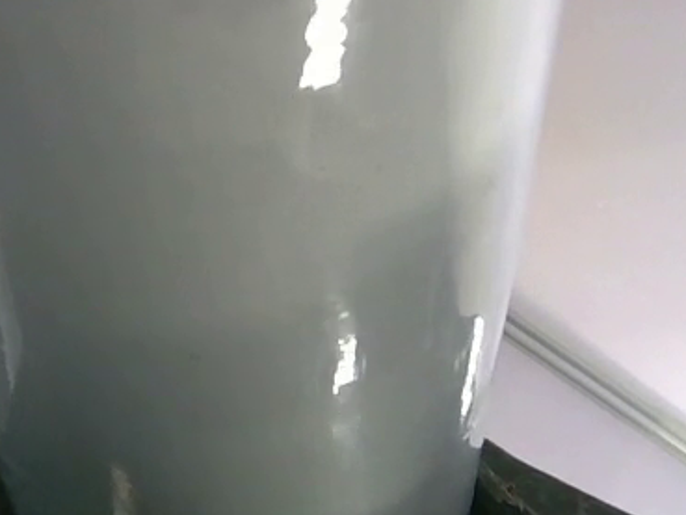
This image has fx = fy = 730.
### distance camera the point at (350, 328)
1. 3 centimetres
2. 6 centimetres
2

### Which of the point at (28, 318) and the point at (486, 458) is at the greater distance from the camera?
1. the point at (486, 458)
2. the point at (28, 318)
1

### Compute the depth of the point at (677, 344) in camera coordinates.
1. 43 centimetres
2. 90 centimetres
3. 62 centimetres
2

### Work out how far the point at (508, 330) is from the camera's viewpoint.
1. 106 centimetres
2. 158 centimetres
1

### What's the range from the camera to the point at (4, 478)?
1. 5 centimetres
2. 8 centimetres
2

